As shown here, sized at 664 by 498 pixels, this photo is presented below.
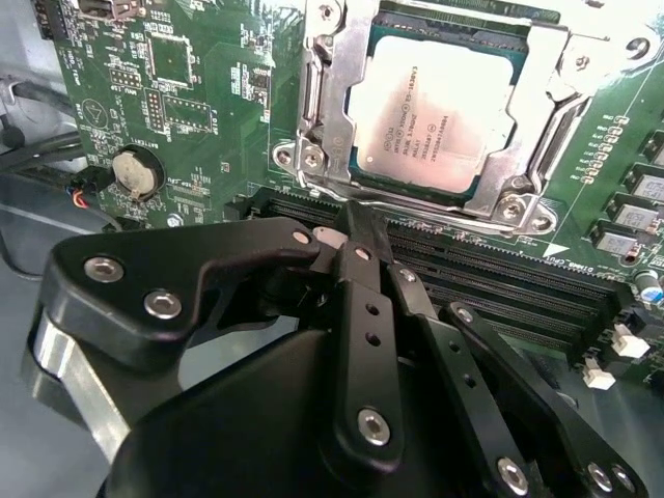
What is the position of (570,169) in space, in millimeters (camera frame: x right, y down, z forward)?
(75, -24, 128)

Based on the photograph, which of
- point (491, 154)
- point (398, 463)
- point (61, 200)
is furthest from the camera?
point (61, 200)

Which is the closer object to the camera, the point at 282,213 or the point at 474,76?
the point at 474,76

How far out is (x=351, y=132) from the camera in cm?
13.4

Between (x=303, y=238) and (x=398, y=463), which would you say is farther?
(x=303, y=238)

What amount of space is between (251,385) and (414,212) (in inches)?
3.89

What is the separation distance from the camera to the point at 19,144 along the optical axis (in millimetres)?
213

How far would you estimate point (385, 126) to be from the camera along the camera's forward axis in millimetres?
129

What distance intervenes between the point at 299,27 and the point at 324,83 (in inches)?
0.73

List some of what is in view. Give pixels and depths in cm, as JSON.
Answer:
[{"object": "cpu", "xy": [432, 114], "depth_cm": 12.3}]

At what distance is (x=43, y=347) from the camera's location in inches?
2.84

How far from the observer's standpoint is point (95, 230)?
0.21 meters

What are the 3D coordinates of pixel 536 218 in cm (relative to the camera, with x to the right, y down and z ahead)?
(7.2, -1.0, 14.2)

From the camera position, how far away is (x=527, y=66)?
4.33 inches

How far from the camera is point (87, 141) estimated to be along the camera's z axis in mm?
180

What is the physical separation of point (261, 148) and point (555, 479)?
0.13m

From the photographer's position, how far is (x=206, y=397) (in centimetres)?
6.4

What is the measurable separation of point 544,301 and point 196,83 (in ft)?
0.50
